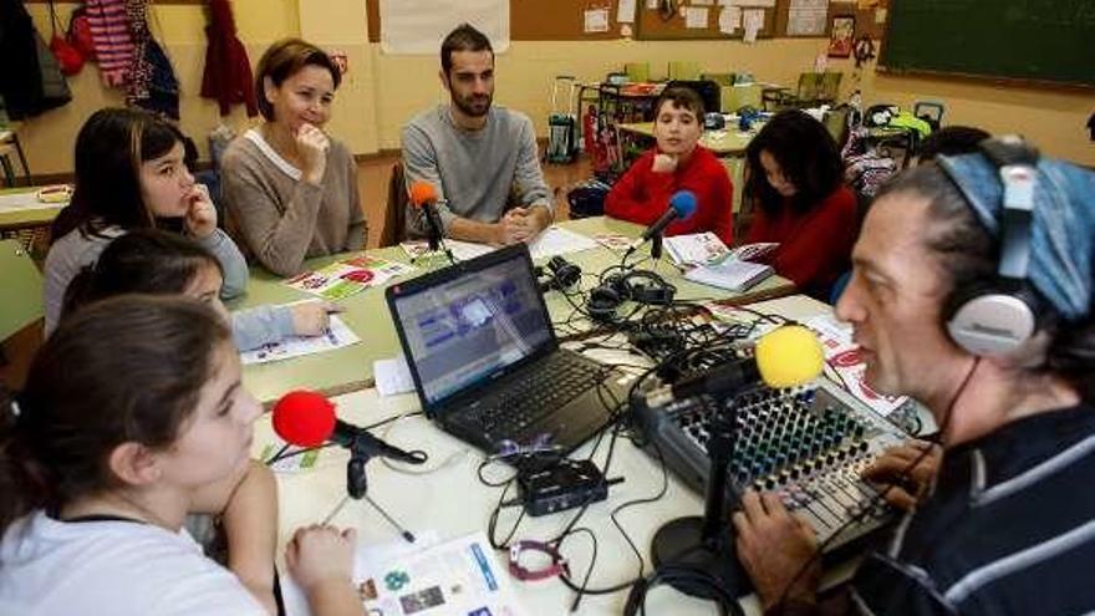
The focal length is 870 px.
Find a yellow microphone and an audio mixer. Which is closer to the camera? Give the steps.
Yellow microphone: pixel (764, 367), depth ≈ 91.6 cm
Audio mixer: pixel (785, 453), depth ≈ 113.9 cm
Compare the depths: 91.6 < 113.9
Answer: yellow microphone
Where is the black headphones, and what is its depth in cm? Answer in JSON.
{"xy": [1008, 290], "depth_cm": 78.4}
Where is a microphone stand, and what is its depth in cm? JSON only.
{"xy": [711, 527], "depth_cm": 102.2}
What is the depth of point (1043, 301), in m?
0.792
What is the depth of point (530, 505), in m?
1.104
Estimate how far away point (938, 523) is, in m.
0.774
